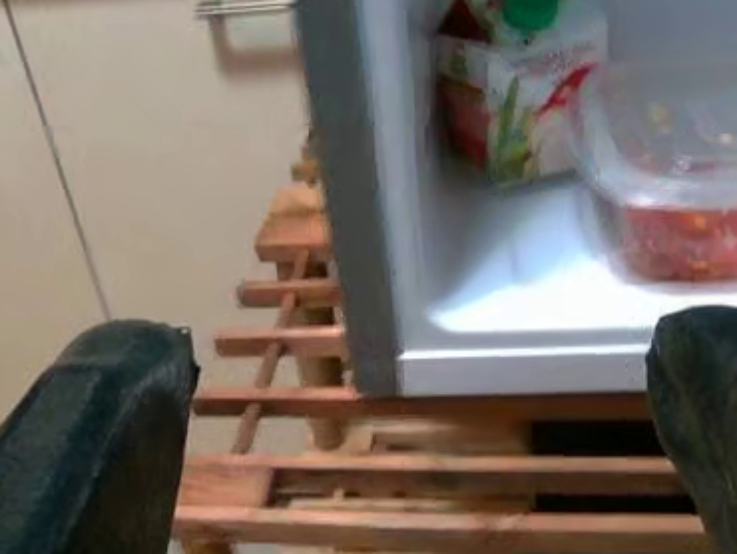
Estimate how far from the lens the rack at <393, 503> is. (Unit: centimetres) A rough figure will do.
32 cm
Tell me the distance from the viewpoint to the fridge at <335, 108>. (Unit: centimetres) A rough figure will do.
29 cm
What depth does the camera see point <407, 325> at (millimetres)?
340 mm
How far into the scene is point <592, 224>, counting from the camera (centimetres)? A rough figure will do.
39 cm
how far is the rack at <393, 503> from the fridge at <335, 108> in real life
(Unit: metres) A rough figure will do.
0.16 m
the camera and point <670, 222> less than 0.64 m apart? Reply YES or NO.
YES
